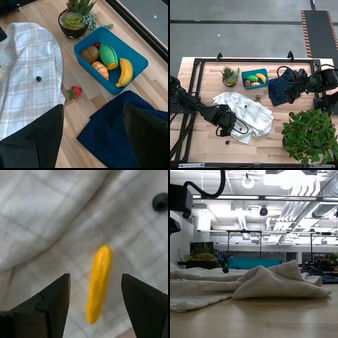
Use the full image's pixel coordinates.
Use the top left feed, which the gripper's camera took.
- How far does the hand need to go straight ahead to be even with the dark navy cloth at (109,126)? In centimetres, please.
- 23.9 cm.
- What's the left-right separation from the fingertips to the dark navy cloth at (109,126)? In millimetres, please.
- Right 61 mm.
